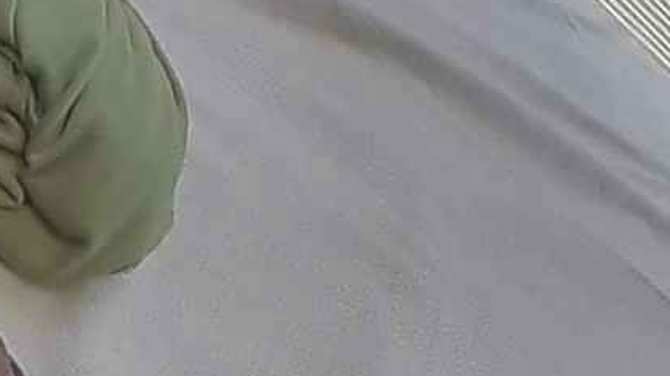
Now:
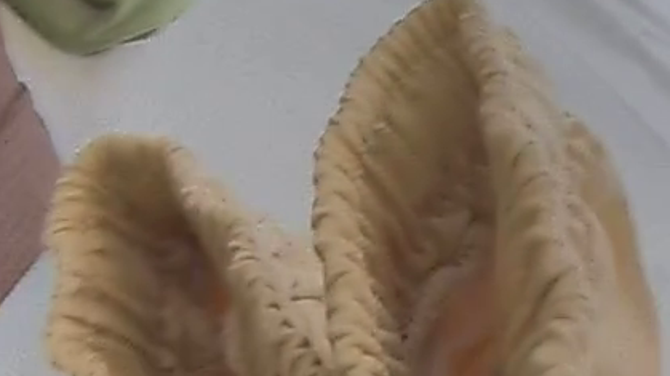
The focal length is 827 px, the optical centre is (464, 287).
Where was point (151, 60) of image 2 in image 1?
[129, 294]
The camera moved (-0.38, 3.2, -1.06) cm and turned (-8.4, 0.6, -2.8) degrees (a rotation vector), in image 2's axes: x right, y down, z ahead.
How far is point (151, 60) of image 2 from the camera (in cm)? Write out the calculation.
Match in image 1: (129, 294)
Lens distortion: too large to triangulate
Depth ≈ 24.7 cm
